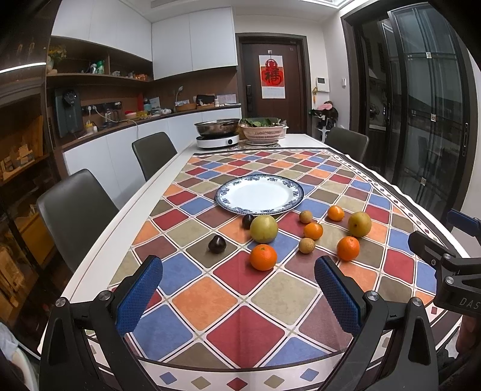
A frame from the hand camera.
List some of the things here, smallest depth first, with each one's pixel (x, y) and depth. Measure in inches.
1. dark purple fruit: [217, 244], 11.5 in
2. dark purple fruit: [247, 220], 13.7 in
3. blue white oval plate: [254, 194], 18.4 in
4. dark gray chair: [354, 144], 30.7 in
5. metal pan: [217, 128], 35.9 in
6. pink plastic basket: [273, 134], 36.3 in
7. dark gray chair: [152, 152], 37.7 in
8. white wall intercom: [322, 83], 75.8 in
9. red wall calendar: [272, 73], 81.0 in

